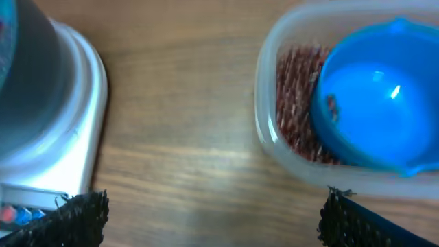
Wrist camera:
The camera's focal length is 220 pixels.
Input: Moving forward 2.4 inches along where it's aimed, does the hand stay short of the scale at pixel x=76, y=138? Yes or no?
Output: Yes.
Input: Next target the blue handled scoop at pixel x=377, y=111: what gripper-frame move gets the fingertips there in inches?
Output: My fingers reach the blue handled scoop at pixel x=377, y=111 once I move 4.6 inches right, 0.5 inches up and 3.2 inches forward.
Input: how far left-right is the scale at pixel x=76, y=138 relative to the hand
In inches, please.
Output: Centering the tool tip on the scale at pixel x=76, y=138 calls for a sideways translation of 5.0 inches left.
